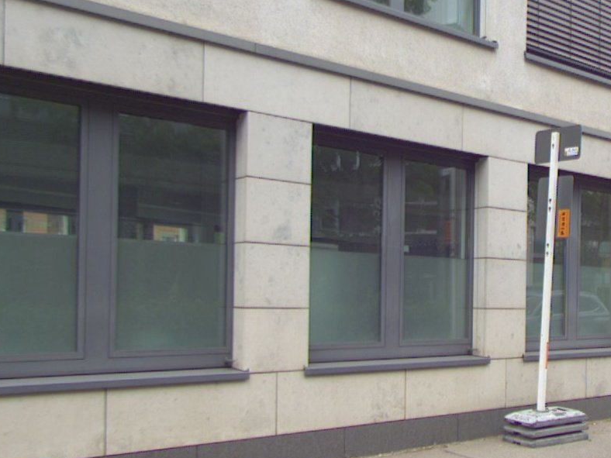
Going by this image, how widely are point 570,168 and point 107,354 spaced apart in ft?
17.9

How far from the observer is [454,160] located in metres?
7.72

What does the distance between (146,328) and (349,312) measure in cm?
188

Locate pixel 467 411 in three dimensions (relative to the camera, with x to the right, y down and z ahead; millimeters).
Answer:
(1590, 1731, 7340)

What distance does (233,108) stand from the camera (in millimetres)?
6363

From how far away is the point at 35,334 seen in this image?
559cm

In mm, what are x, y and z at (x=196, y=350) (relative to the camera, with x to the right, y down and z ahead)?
(-828, 916, 6127)

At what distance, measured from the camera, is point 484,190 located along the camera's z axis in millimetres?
7795

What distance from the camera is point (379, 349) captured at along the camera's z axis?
7.07 meters

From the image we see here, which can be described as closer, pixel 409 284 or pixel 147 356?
pixel 147 356

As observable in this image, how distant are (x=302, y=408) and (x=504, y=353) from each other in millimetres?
2432

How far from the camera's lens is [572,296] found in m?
8.60

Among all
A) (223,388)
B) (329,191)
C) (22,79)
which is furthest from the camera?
(329,191)

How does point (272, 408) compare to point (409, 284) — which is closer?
point (272, 408)

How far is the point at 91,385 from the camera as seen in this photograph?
549 cm

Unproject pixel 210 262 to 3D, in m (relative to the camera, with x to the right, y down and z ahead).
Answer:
(-0.73, 0.26, 6.29)

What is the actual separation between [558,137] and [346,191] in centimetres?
429

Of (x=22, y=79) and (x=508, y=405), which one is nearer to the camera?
(x=22, y=79)

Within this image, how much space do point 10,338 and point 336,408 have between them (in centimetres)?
256

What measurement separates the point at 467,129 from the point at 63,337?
4107 millimetres

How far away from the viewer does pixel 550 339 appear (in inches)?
329

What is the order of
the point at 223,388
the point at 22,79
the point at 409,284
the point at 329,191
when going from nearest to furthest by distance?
1. the point at 22,79
2. the point at 223,388
3. the point at 409,284
4. the point at 329,191

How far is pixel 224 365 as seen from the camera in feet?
20.5
